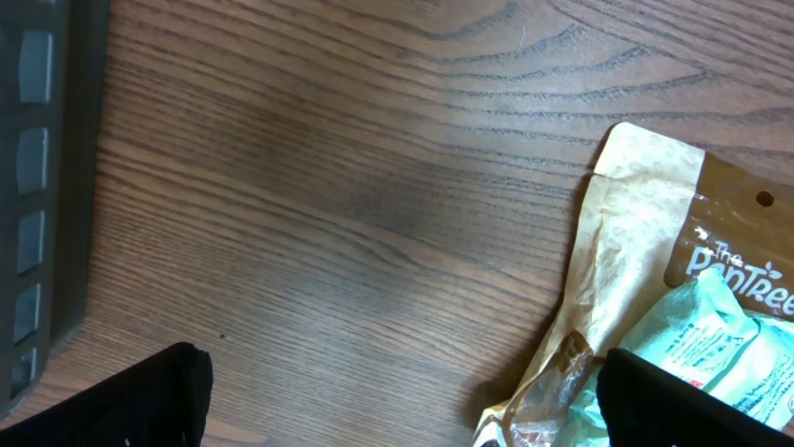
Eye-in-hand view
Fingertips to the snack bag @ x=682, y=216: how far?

Approx. 168 mm.

